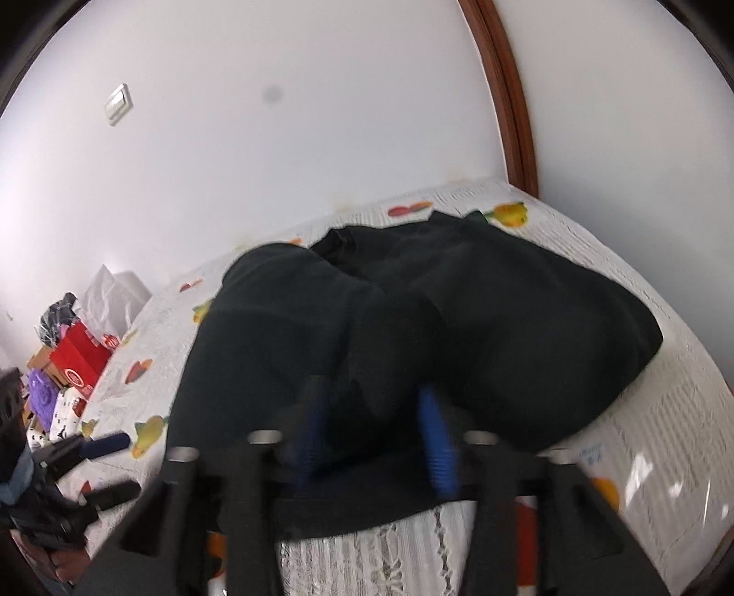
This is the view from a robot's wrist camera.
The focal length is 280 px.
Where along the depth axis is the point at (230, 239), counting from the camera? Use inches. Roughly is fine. 24 in
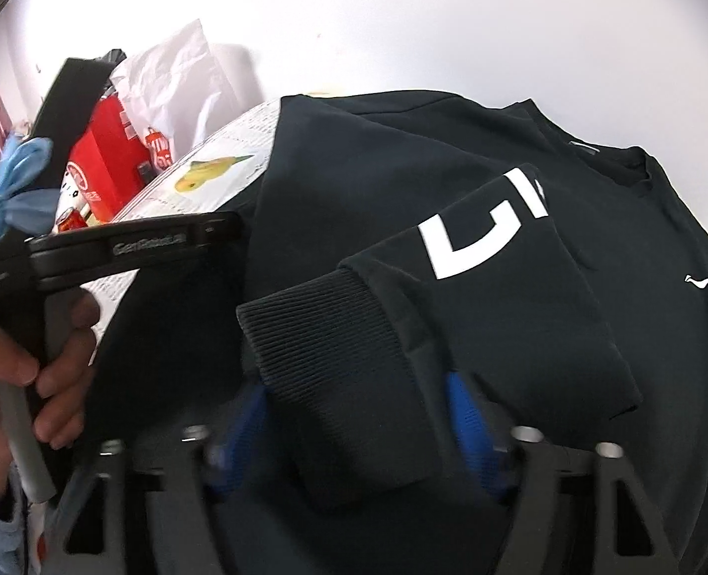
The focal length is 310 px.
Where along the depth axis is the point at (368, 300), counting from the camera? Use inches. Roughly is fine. 5 in
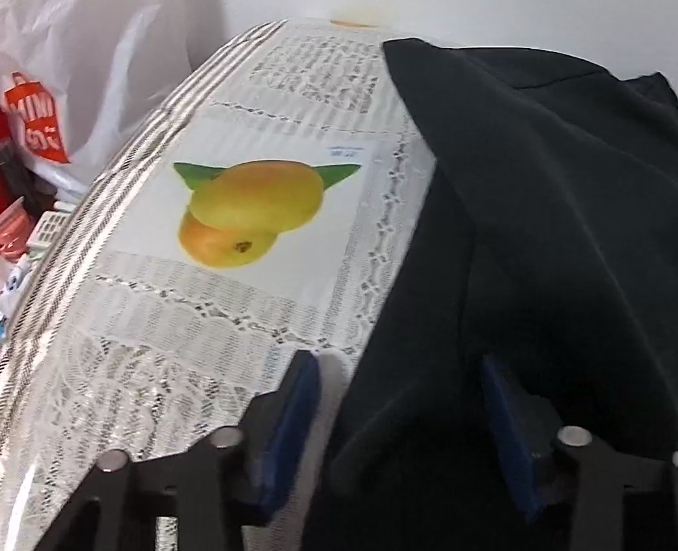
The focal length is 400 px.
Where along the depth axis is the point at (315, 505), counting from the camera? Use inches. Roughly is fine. 4 in
